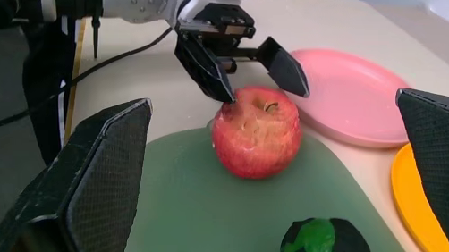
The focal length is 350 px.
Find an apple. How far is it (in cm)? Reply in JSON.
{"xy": [257, 131], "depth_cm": 27.8}
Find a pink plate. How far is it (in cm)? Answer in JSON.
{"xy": [350, 88], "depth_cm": 47.2}
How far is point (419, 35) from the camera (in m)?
0.73
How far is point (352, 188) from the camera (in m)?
0.33
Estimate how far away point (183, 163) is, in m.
0.31
